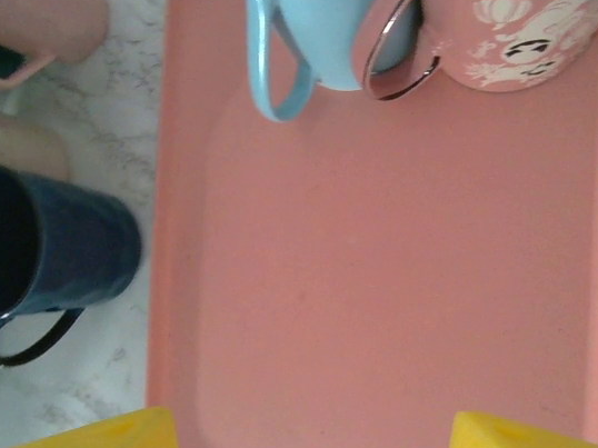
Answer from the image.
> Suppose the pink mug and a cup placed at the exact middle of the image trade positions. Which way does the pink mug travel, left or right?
Left
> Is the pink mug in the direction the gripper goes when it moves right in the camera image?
Yes
